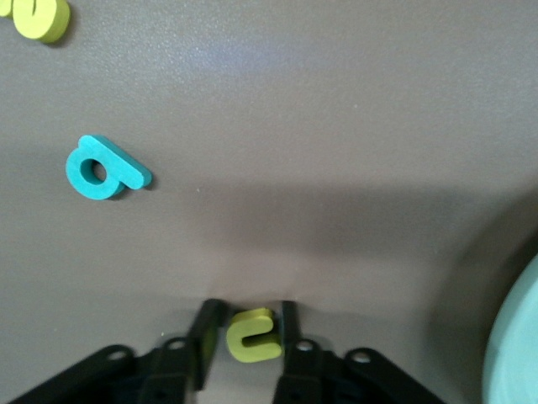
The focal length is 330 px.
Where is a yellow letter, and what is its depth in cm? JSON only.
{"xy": [249, 347], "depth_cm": 15.3}
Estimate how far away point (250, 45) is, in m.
0.13
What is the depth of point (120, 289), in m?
0.16
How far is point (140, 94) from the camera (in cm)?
13.8
